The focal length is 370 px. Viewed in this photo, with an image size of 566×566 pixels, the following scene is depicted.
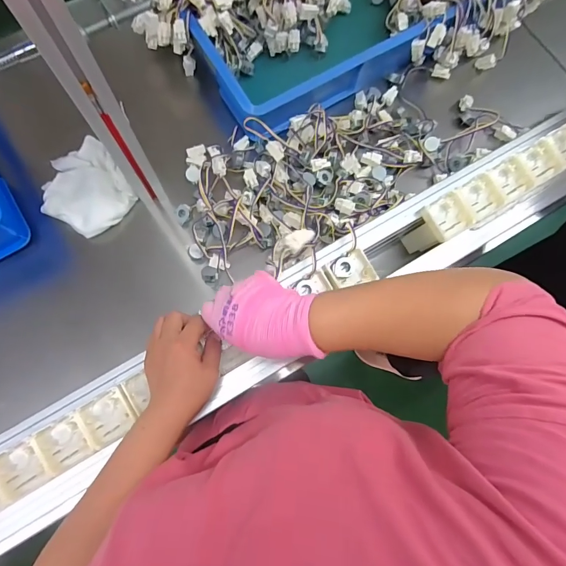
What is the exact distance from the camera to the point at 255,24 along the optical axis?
2.188 ft

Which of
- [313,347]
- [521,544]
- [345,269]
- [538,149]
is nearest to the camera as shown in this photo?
[521,544]

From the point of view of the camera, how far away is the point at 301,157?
610mm

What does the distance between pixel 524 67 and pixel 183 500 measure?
4.127 feet

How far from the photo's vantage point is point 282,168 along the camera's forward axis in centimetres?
62.2

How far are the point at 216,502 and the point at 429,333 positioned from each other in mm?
224

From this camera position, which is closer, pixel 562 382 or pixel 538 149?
pixel 562 382

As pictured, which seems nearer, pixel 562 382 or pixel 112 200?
pixel 562 382

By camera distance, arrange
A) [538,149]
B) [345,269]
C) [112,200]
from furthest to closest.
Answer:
1. [112,200]
2. [538,149]
3. [345,269]

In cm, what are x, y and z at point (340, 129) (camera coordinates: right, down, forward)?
(9.7, -26.3, 64.4)

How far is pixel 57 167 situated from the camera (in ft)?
1.99

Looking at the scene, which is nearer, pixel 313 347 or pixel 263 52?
pixel 313 347

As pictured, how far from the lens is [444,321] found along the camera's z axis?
336 millimetres

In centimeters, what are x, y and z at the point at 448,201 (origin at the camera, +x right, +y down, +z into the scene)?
(21.7, -10.6, 49.6)

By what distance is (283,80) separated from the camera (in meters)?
0.70

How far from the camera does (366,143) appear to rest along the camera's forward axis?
0.65m

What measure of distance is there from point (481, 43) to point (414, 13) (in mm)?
134

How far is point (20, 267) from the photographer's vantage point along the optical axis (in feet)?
2.03

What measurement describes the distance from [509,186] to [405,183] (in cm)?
21.2

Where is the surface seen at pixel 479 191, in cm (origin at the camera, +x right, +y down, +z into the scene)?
(26.1, -12.1, 50.5)

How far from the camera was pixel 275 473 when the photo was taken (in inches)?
10.44

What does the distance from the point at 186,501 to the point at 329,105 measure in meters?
0.64

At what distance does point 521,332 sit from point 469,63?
25.77 inches
